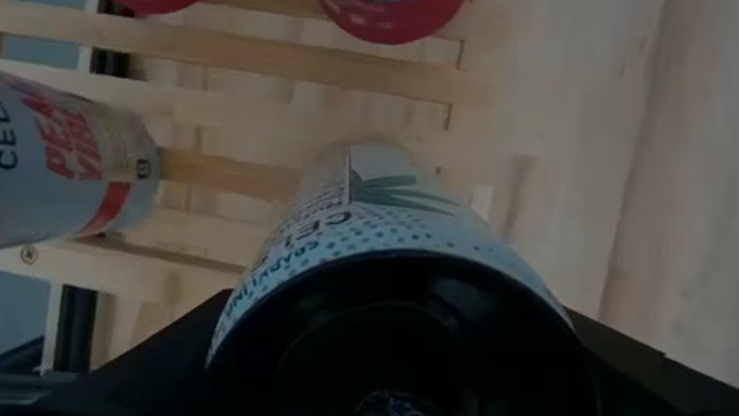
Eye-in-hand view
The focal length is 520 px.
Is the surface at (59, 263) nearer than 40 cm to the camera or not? yep
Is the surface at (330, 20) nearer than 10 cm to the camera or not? nope
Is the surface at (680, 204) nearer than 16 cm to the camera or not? nope
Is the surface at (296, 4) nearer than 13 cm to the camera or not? nope
